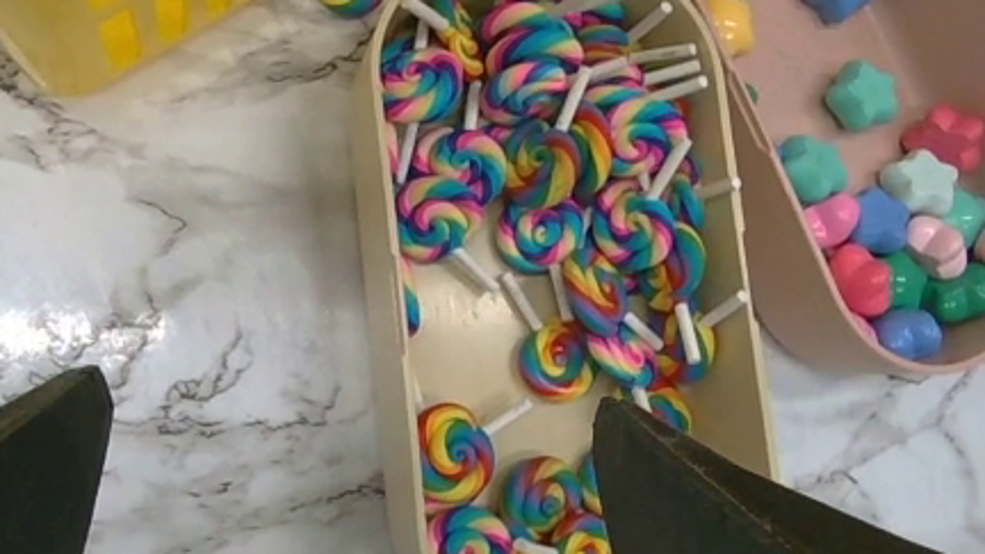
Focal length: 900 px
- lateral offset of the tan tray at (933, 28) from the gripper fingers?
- Right 19.1 centimeters
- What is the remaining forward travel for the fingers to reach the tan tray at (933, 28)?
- Approximately 17.9 centimeters
